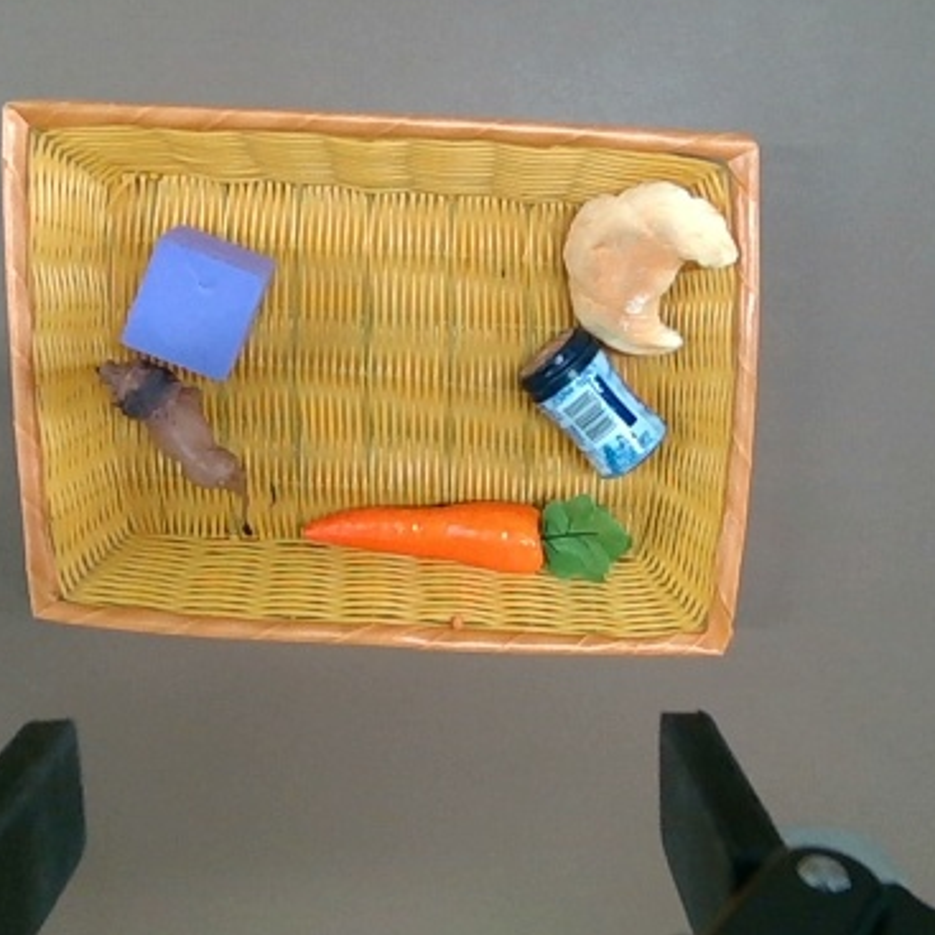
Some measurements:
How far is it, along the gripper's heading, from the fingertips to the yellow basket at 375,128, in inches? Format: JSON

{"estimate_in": 14}

